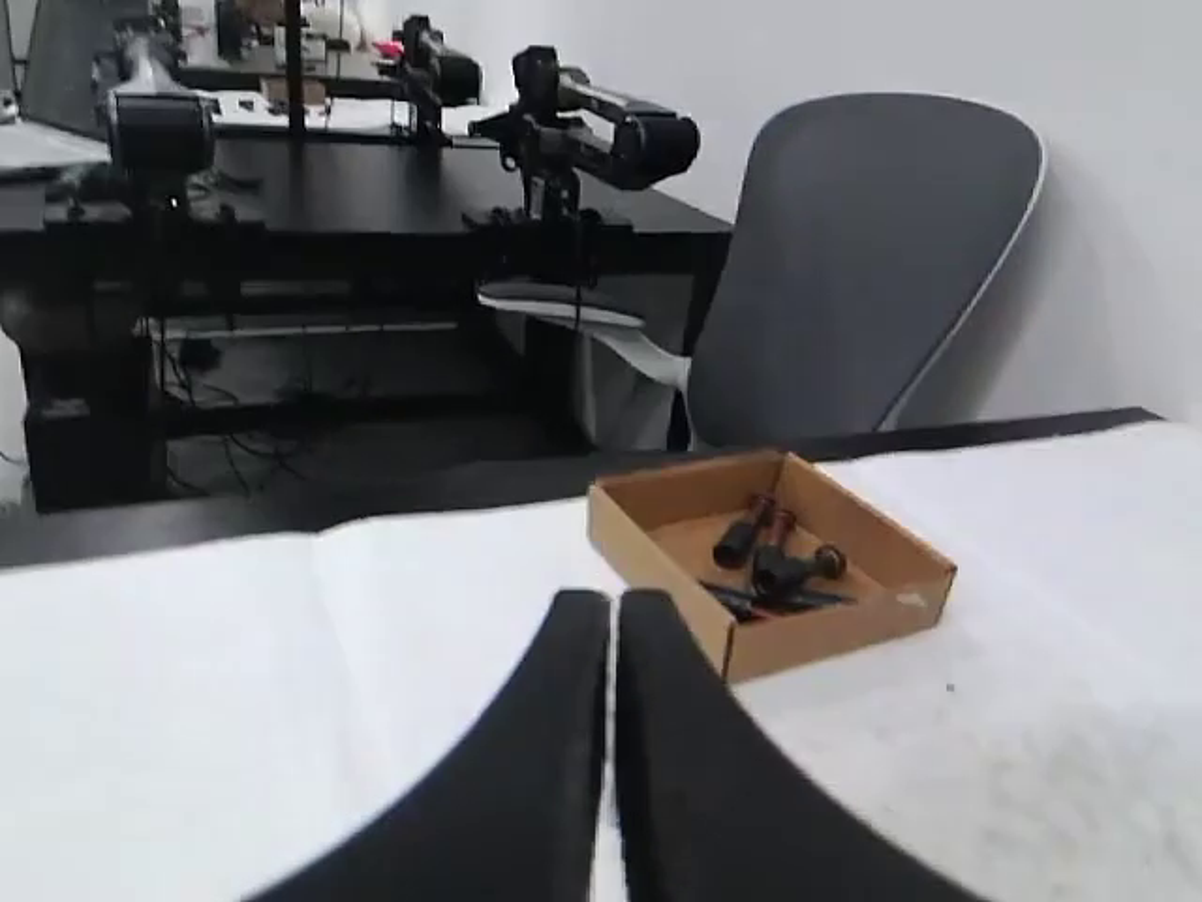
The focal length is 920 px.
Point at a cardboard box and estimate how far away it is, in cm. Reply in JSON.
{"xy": [678, 517], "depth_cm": 59.8}
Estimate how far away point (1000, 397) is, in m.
1.067
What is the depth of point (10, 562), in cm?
49.3
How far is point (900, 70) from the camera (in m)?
1.169
